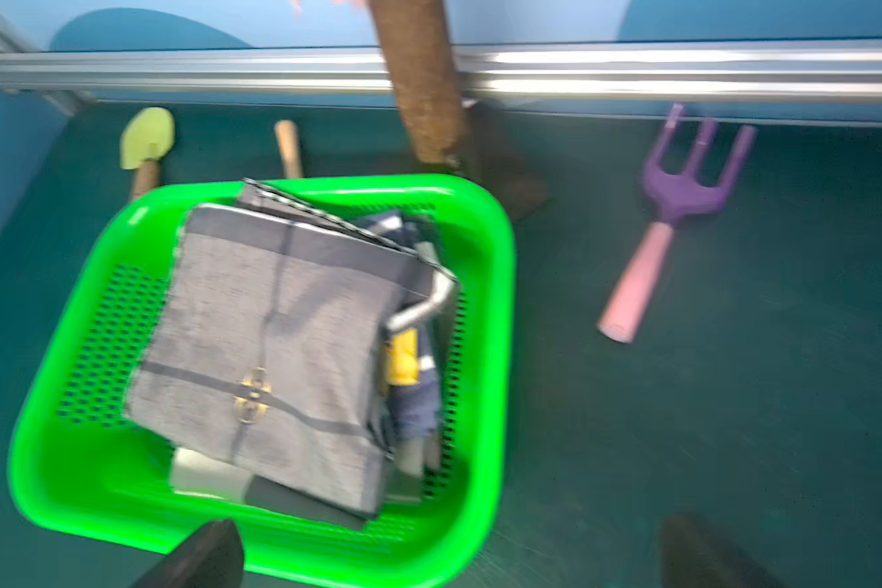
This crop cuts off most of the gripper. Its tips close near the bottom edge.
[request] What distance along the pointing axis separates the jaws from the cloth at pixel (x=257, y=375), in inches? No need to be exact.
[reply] 9 in
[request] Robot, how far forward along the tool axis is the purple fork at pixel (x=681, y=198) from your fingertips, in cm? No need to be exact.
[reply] 33 cm
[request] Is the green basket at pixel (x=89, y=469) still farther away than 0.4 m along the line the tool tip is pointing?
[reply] no
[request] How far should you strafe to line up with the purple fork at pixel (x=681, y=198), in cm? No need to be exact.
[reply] 21 cm right
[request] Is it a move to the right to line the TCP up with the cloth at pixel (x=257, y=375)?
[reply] no
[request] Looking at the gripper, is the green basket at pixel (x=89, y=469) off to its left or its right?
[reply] left
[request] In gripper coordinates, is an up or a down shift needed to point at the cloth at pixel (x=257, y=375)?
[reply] down
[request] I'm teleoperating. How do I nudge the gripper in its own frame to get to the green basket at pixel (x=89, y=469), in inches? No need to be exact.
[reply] 11 in left, 7 in down, 8 in forward
